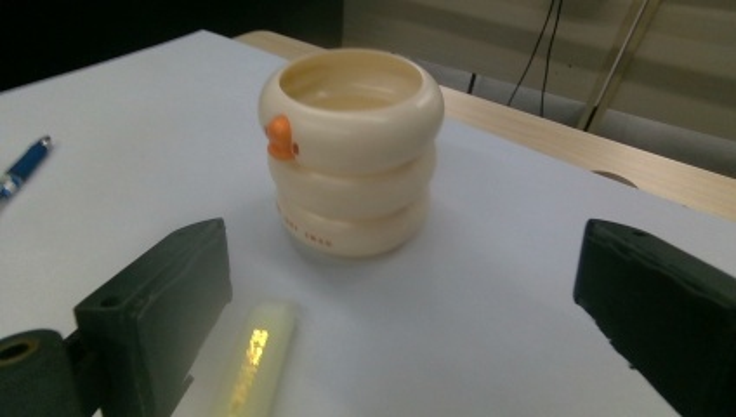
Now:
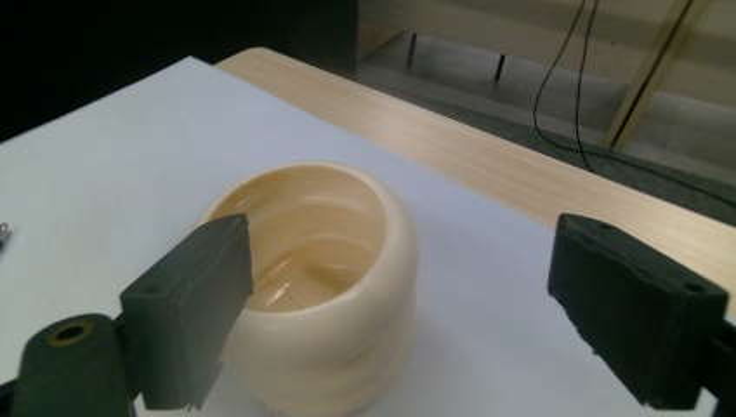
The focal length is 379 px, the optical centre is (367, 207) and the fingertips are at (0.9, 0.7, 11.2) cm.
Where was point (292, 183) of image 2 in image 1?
[335, 73]
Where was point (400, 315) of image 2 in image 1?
[427, 147]
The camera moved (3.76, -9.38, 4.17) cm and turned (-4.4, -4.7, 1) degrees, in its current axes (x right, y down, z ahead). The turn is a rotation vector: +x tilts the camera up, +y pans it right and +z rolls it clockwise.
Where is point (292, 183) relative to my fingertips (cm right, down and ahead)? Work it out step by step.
In image 1: (335, 73)
Lens distortion: small
Corrected for the turn = (335, 73) rotated by (4.4, 4.7, -1) degrees = (363, 40)
Parallax in y = 40 - 183 = -143 px
Pixels from centre = 40 - 207 = -167 px
Depth = (focal length · move down - pixels from centre · move ahead) / parallax = (379 · (-9.38) - (-167) · 4.17) / (-143) = (-3555.02 - (-696.39)) / (-143) = -2858.63 / (-143) = 20.0 cm
Right of the camera = (x - centre x) · depth / focal length = (292 - 367) · 20.0 / 379 = -4.0 cm
Down from the camera = (y - centre y) · depth / focal length = (183 - 207) · 20.0 / 379 = -1.3 cm
Offset = (right, down, depth) - fingertips = (-4.0, -1.3, 20.0) - (0.9, 0.7, 11.2) = (-4.9, -2.0, 8.8) cm
Between the fingers? no
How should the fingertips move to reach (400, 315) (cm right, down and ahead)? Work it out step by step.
In image 1: (427, 147)
Lens distortion: small
Corrected for the turn = (427, 147) rotated by (4.4, 4.7, -1) degrees = (459, 114)
Parallax in y = 114 - 315 = -201 px
Pixels from centre = 114 - 207 = -93 px
Depth = (focal length · move down - pixels from centre · move ahead) / parallax = (379 · (-9.38) - (-93) · 4.17) / (-201) = (-3555.02 - (-387.81)) / (-201) = -3167.21 / (-201) = 15.8 cm
Right of the camera = (x - centre x) · depth / focal length = (400 - 367) · 15.8 / 379 = 1.4 cm
Down from the camera = (y - centre y) · depth / focal length = (315 - 207) · 15.8 / 379 = 4.5 cm
Offset = (right, down, depth) - fingertips = (1.4, 4.5, 15.8) - (0.9, 0.7, 11.2) = (0.5, 3.8, 4.6) cm
Between the fingers? no
